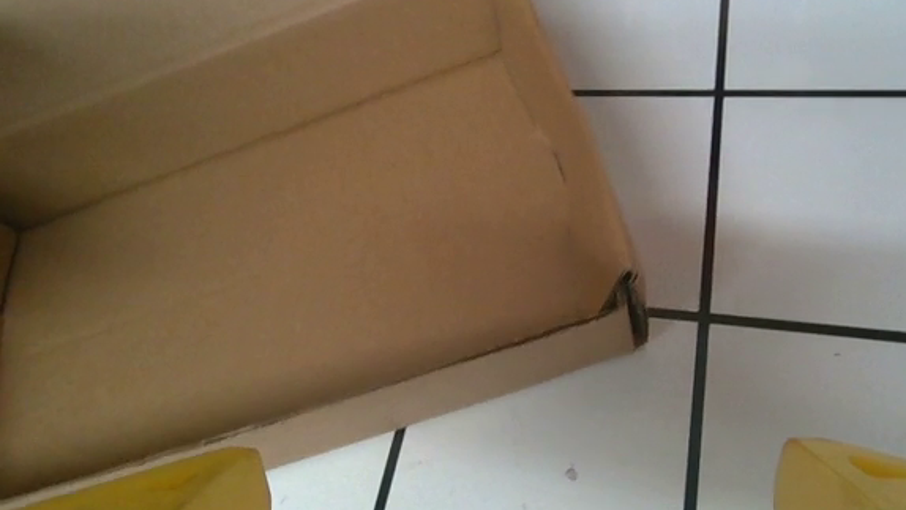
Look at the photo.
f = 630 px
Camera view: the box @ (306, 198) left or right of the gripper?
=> Left
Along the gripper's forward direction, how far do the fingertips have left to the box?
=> 19.4 centimeters
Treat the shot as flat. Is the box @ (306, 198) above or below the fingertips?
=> Above
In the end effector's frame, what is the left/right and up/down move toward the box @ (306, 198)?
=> Left: 9.2 centimeters / down: 3.3 centimeters
